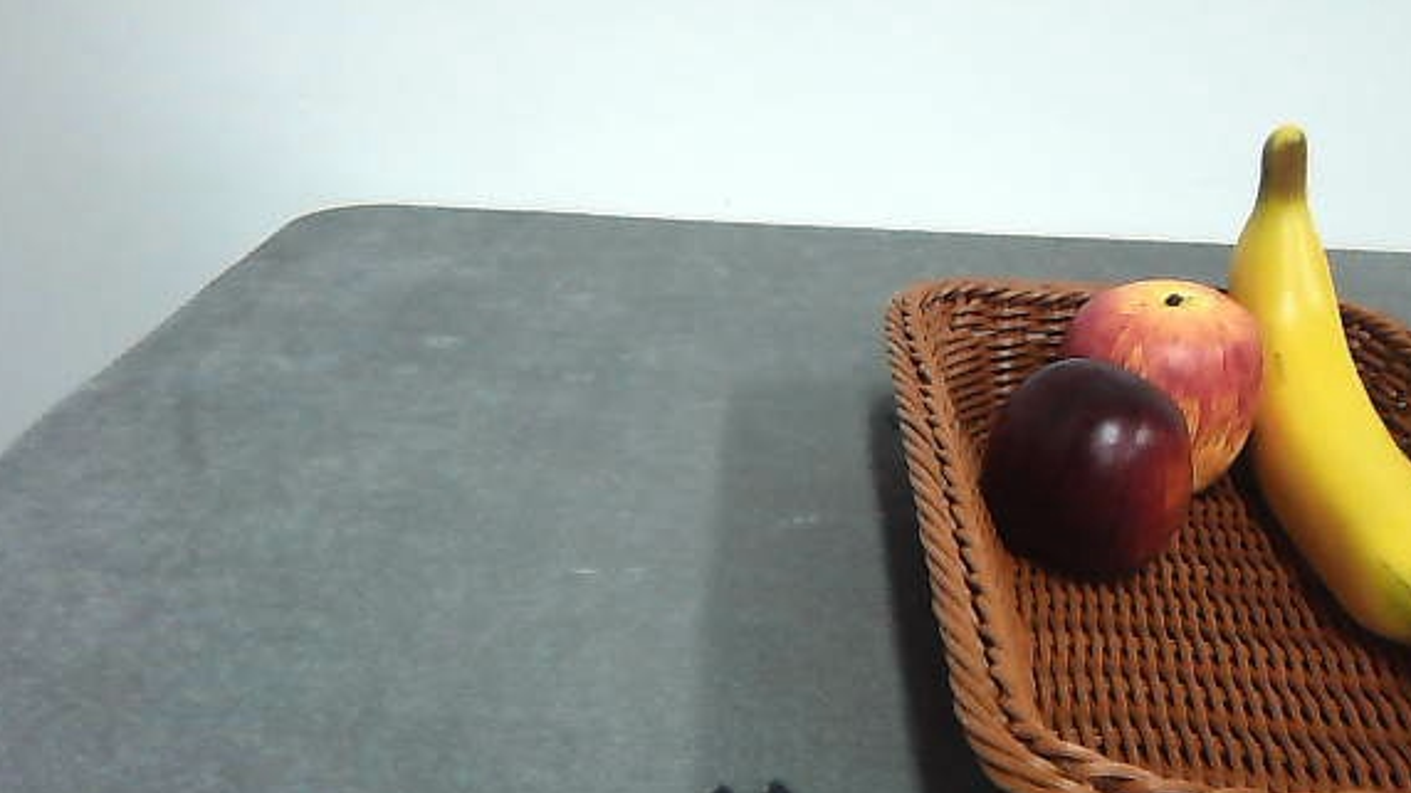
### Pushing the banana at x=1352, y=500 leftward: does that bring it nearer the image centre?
yes

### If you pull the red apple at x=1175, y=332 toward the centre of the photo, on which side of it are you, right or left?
left

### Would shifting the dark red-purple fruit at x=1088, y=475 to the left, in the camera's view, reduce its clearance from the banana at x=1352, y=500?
no

